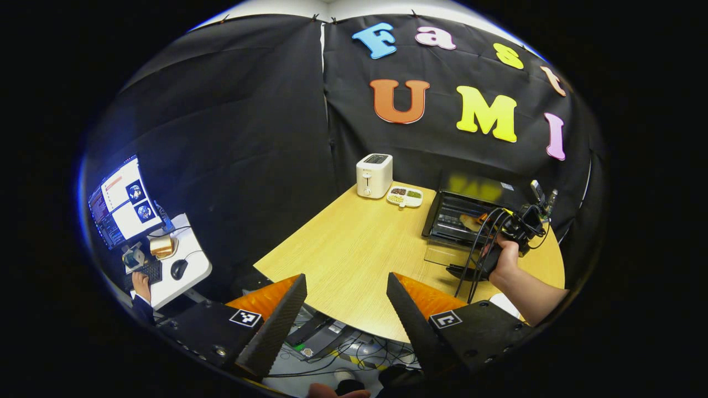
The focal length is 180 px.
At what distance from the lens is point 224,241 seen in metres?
0.62

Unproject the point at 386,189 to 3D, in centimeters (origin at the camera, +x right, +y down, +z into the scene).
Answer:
(15.9, -6.9, 82.2)

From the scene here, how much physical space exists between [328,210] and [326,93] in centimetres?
79.4

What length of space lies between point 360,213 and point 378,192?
0.486ft

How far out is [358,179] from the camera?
0.75 metres

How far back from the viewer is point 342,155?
3.598 feet

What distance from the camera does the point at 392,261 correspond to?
18.41 inches

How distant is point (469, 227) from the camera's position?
18.67 inches

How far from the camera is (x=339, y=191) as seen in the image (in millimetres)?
1233

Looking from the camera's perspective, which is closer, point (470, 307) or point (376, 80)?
point (470, 307)

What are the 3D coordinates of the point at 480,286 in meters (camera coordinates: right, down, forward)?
(0.355, 0.266, 0.343)

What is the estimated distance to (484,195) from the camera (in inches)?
16.36

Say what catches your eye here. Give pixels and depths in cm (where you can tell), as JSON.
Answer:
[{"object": "monitor", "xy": [125, 202]}, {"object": "white toaster", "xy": [374, 174], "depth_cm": 70.8}, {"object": "side desk", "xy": [196, 267]}, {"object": "wooden table", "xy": [343, 243], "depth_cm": 52.9}, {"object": "divided snack tray", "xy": [405, 195], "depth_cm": 77.7}, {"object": "black electric oven", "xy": [475, 190], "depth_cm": 44.1}]

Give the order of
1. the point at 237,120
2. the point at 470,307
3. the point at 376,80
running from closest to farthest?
the point at 470,307, the point at 237,120, the point at 376,80

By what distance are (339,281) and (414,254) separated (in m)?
0.24

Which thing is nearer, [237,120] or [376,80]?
[237,120]

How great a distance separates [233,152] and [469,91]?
1196mm

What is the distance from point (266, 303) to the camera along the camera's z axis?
86mm
